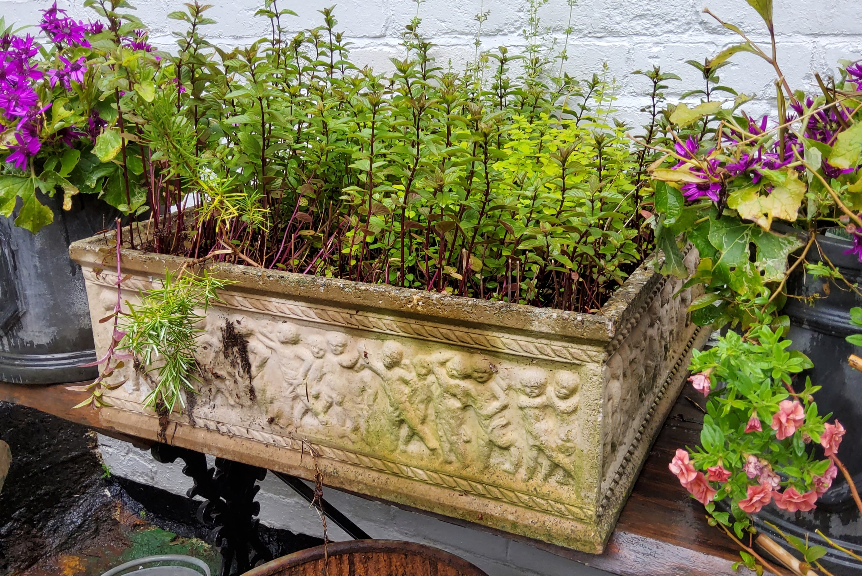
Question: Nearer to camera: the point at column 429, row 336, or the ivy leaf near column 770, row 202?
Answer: ivy leaf near column 770, row 202

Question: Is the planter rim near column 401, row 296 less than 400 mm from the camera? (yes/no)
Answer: No

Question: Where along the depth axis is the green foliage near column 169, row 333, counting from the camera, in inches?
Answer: 36.0

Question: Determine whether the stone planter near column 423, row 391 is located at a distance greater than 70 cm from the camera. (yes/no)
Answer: Yes

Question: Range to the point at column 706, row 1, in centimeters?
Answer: 118.5

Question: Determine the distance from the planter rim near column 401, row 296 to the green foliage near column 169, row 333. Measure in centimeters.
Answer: 27.2

